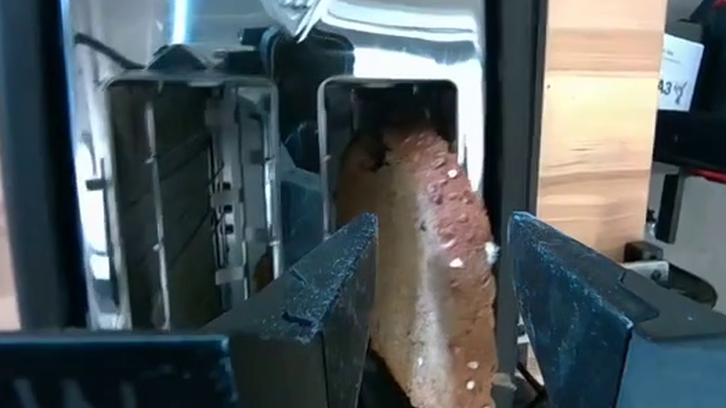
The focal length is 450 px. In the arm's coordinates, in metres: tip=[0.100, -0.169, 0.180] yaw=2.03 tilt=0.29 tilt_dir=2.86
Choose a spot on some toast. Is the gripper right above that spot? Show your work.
Toast: at (434, 246)
Spot straight below the gripper: (455, 239)
Gap right in the image ~ -0.005 m
Gap up in the image ~ -0.002 m
Image right, in the arm's axes = (cos(yaw), sin(yaw)) = (cos(2.03), sin(2.03)) = (-0.443, 0.896)
Image up, in the arm's axes = (-sin(yaw), cos(yaw)) = (-0.896, -0.443)
Move = gap right * image right + gap up * image up = -0.005 * (-0.443, 0.896) + (-0.002) * (-0.896, -0.443) = (0.004, -0.004) m
Target = tip + move = (0.100, -0.169) + (0.004, -0.004) = (0.104, -0.173) m
Length of the move = sqrt(0.004**2 + (-0.004)**2) = 0.006 m
Lined up (within 0.02 m)? 0.006 < 0.02, so yes
